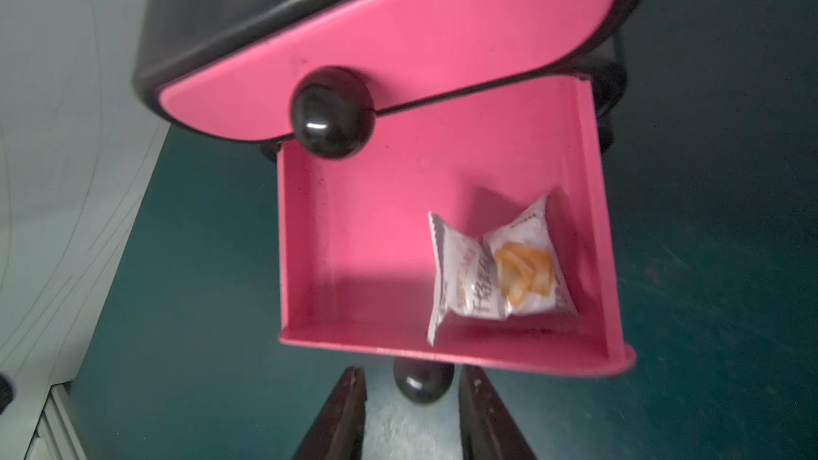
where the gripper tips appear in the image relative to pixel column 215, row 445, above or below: above
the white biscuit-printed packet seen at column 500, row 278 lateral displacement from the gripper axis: 4 centimetres right
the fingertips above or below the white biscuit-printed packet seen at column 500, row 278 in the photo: below
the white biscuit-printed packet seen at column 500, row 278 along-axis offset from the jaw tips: 5 centimetres
